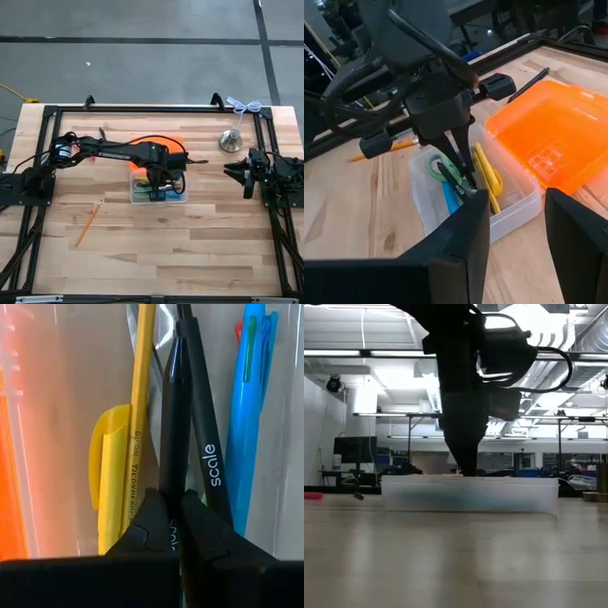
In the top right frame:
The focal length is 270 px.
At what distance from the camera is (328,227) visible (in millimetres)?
458

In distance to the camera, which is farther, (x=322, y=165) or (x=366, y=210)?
(x=322, y=165)

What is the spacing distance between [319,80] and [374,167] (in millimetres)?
3328

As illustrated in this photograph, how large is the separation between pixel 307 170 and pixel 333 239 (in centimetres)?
33.9

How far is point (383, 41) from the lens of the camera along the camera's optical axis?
20.7 centimetres

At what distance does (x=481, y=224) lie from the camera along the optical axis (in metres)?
0.074

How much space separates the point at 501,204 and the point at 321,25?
3671mm

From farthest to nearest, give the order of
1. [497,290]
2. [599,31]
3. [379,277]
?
[599,31], [497,290], [379,277]

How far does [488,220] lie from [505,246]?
0.692 feet

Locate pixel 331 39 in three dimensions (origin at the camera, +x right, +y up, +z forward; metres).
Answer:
(-1.439, 1.318, 3.374)

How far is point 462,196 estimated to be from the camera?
35.0 cm

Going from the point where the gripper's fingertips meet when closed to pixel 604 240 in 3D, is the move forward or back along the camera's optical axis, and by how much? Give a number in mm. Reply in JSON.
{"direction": "back", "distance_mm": 47}

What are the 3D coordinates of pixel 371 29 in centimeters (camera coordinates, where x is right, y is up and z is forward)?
(-6.0, 8.7, 20.3)

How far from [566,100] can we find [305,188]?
0.554m

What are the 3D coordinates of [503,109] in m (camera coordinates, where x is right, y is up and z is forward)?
(0.081, 0.071, 0.452)

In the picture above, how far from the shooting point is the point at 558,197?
0.287 feet

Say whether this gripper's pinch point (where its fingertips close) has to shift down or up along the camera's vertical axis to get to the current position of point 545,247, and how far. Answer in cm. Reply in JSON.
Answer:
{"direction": "down", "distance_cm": 7.5}

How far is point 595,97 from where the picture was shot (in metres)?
0.346

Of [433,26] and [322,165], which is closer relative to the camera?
[433,26]

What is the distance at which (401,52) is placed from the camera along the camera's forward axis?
0.213 metres

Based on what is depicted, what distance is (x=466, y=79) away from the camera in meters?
0.237

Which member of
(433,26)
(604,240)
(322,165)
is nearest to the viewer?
(604,240)

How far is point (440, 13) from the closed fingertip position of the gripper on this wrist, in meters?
0.161

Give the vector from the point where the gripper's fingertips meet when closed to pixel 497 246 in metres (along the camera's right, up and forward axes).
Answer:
(0.020, -0.081, 0.177)

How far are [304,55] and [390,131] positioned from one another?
3.572 m

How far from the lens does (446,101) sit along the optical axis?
0.245 meters

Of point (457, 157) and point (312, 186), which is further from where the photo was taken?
point (312, 186)
